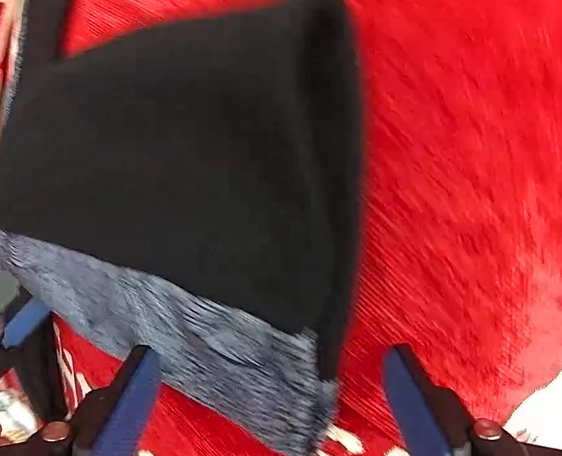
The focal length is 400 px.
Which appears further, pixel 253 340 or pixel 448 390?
pixel 253 340

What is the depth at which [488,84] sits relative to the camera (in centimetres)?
9.5

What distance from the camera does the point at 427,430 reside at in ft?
0.255

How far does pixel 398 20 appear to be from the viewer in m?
0.102

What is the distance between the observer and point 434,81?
103 millimetres

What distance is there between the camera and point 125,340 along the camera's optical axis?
0.162 m

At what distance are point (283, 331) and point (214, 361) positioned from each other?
0.116 feet

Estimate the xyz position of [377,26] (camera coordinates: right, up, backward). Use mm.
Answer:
(29, 60, -105)

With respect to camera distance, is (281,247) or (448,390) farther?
(281,247)

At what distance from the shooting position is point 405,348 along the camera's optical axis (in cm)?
10.3

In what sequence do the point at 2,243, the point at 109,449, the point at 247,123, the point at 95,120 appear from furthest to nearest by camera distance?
the point at 2,243
the point at 95,120
the point at 247,123
the point at 109,449

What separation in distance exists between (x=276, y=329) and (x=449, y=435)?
0.207ft

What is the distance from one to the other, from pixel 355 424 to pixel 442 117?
0.383 ft

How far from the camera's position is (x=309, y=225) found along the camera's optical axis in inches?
4.32

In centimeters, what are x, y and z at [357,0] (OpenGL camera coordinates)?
(2.4, 7.0, -10.5)

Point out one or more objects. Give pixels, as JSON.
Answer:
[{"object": "blanket", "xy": [505, 69]}, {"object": "grey band", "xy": [177, 333]}]

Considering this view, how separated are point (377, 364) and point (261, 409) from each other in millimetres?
46

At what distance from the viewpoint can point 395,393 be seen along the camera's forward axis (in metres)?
0.101
